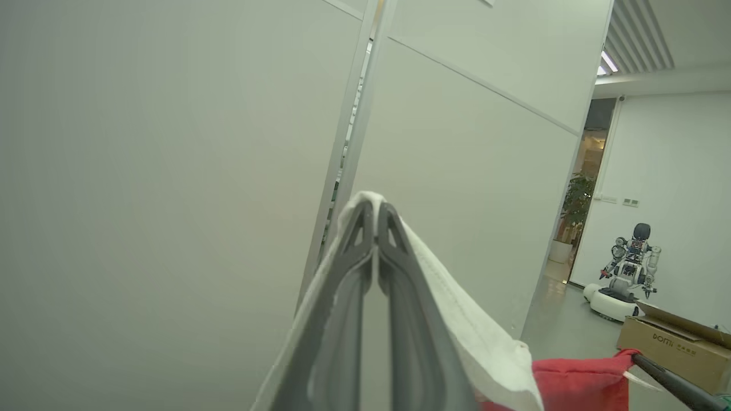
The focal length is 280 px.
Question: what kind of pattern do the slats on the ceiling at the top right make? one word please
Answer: striped

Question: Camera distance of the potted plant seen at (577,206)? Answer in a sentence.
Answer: The potted plant seen at (577,206) has a depth from the camera of 14.0 ft.

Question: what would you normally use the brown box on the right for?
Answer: it's normally used for packing, storing or shipping things.

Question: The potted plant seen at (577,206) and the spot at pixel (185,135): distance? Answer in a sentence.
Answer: Taking depth into account, the potted plant seen at (577,206) and the spot at pixel (185,135) are 17.1 ft apart.

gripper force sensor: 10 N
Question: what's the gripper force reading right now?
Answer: the gripper force sensor reads 10 N.

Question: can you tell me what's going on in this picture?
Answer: a gripper is holding up a piece of white fabric in front of big pale panels, with some red fabric, a cardboard box and a robot off to the right.

